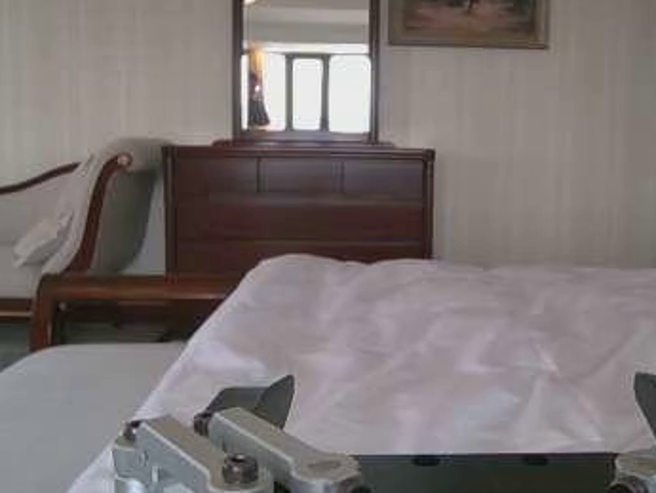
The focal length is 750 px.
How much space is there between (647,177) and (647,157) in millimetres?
108

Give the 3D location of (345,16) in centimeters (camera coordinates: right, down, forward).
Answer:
(8.8, -110.6, 358.3)

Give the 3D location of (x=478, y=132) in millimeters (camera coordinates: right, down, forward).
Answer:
(756, -572, 3686)

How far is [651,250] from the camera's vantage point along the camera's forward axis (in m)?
3.750

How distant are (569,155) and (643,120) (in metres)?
0.428

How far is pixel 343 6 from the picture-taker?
3.576 meters

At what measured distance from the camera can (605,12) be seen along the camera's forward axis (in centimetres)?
359.1

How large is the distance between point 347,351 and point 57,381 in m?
0.707

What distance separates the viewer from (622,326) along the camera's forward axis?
115.5cm

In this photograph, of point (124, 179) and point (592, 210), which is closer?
point (124, 179)

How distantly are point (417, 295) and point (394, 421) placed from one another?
0.616 metres

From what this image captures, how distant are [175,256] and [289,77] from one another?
102.2 centimetres

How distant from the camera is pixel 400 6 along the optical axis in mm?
3598

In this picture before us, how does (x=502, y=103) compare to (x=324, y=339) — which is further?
(x=502, y=103)

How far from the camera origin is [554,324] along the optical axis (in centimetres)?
116.6

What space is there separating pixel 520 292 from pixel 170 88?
2665 mm

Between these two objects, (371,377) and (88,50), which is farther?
(88,50)

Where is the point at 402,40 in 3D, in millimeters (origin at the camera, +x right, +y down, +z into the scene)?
(367, -1006, 3624)

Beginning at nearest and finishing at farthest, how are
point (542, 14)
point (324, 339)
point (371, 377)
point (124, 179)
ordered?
point (371, 377), point (324, 339), point (124, 179), point (542, 14)

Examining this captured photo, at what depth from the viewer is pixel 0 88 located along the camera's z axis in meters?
3.704

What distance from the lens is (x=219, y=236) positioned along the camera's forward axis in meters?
3.291

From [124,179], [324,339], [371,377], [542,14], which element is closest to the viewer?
[371,377]

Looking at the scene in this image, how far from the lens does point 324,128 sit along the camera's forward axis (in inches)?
144.42
